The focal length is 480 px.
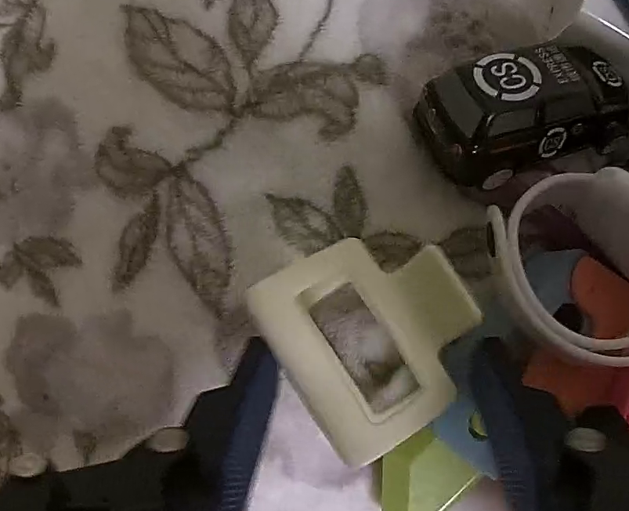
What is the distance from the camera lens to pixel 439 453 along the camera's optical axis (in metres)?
0.126

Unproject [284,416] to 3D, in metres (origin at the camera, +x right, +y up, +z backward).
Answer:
(-0.010, -0.049, -0.141)

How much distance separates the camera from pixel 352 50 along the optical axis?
144 millimetres

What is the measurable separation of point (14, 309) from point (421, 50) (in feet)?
0.533

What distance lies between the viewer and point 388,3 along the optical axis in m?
0.144

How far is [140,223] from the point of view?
143 millimetres

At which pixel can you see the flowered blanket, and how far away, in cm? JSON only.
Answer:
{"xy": [99, 80], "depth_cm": 14.5}

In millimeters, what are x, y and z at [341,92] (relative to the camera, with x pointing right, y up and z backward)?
(8, 50, -143)

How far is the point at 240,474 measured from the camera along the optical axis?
8.7 centimetres

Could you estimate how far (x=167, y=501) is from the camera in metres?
0.069

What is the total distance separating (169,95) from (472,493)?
0.162 m

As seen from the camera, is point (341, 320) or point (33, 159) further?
point (33, 159)

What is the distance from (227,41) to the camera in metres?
0.144

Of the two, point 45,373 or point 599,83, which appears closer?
point 599,83

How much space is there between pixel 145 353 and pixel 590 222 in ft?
0.448

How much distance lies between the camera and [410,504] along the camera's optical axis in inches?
5.02

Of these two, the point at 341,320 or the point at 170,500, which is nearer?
the point at 170,500

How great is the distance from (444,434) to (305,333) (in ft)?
0.162
